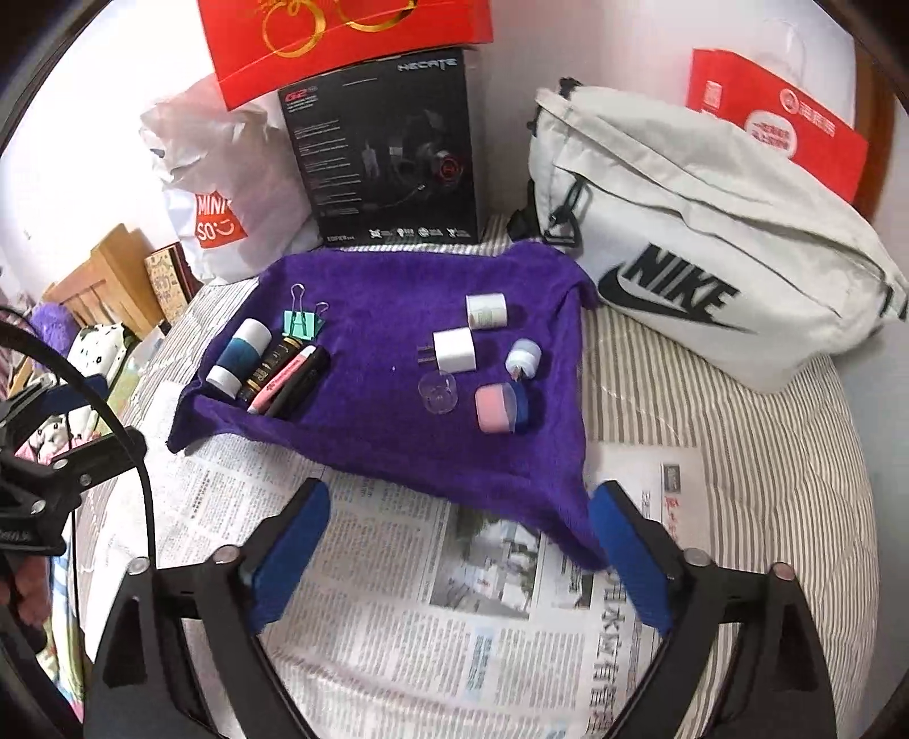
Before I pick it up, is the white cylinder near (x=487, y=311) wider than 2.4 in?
no
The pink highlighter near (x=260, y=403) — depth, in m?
Roughly 0.257 m.
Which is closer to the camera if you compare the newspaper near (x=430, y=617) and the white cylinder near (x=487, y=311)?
That's the newspaper.
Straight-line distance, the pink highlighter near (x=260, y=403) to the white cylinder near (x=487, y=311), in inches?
My estimate is 8.0 in.
